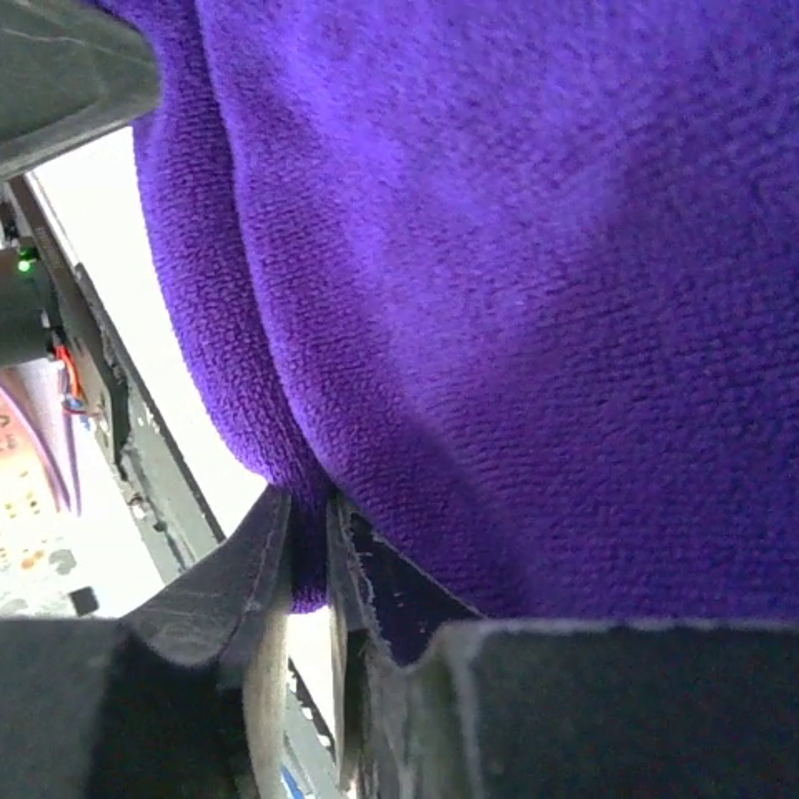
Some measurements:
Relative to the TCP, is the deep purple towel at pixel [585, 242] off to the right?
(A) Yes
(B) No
A
